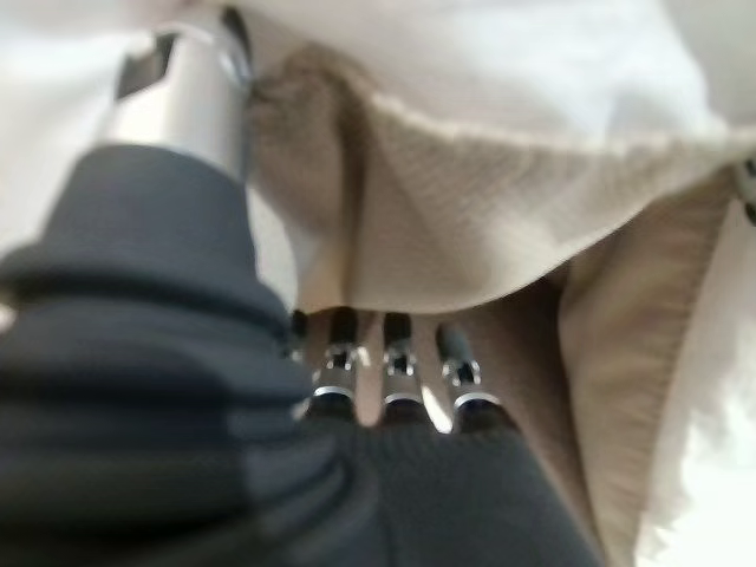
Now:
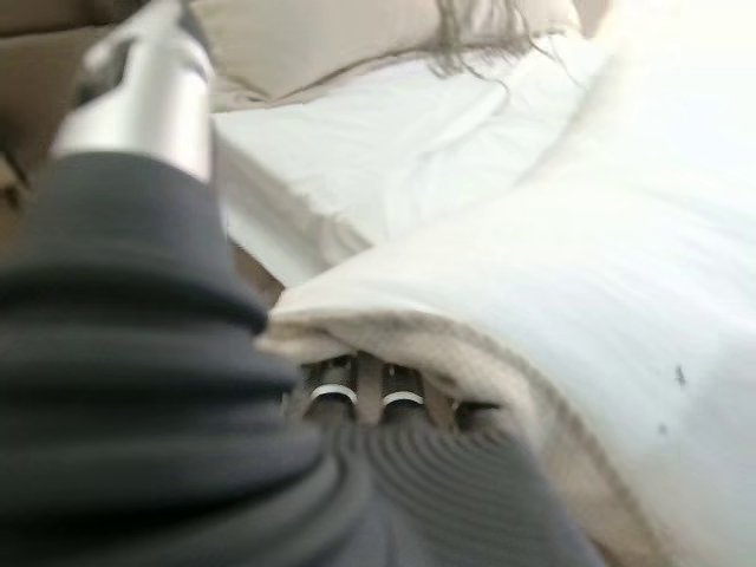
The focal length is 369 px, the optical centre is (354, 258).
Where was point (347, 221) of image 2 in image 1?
out of view
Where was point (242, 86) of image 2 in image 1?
out of view
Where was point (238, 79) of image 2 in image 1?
out of view
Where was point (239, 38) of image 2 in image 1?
out of view
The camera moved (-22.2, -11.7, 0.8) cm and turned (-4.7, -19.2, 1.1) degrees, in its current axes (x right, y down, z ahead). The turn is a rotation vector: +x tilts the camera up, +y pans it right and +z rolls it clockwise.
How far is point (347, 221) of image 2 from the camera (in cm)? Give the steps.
Same point in image 1: out of view, so can't triangulate
Depth ~ 46.5 cm
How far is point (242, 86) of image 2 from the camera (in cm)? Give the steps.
Same point in image 1: out of view, so can't triangulate
Depth ~ 58.6 cm
